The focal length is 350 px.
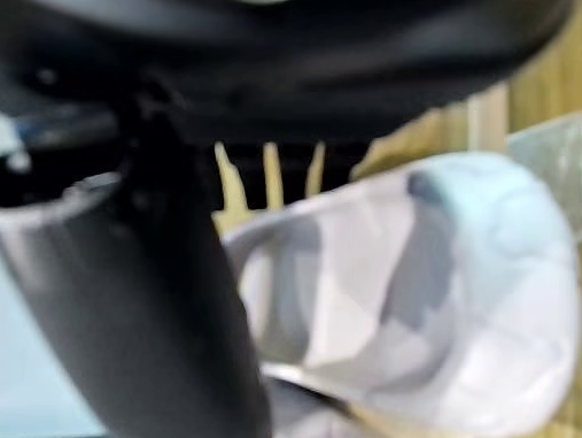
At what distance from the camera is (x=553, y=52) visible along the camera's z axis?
0.799 ft

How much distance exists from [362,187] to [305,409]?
10.2cm

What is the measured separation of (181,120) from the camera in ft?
0.206

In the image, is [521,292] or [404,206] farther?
[404,206]

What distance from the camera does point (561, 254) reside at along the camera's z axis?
0.100 meters

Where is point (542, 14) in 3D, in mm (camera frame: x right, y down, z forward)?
(35, -29, 48)

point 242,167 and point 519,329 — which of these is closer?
point 519,329

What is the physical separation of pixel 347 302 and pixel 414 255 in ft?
0.118

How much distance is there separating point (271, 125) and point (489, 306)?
8.6 centimetres

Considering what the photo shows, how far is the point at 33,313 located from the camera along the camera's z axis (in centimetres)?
6.4

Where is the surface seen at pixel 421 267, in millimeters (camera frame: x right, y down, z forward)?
(46, 17, 121)

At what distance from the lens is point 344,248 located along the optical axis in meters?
0.142

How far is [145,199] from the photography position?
0.061 m

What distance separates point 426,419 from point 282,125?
10.4 cm

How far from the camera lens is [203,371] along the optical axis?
80mm

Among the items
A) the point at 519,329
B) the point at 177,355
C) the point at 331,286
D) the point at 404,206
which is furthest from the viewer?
the point at 331,286

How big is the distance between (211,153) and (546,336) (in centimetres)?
10.5

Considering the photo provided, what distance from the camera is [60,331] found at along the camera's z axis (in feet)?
0.216

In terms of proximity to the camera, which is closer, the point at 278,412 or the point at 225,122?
the point at 225,122

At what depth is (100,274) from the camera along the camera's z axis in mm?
61

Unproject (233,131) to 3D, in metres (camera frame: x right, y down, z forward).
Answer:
(-0.011, -0.017, 0.067)

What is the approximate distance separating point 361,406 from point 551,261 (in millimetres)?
90

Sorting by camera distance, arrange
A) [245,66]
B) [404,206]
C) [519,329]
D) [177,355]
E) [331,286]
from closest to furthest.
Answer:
1. [245,66]
2. [177,355]
3. [519,329]
4. [404,206]
5. [331,286]
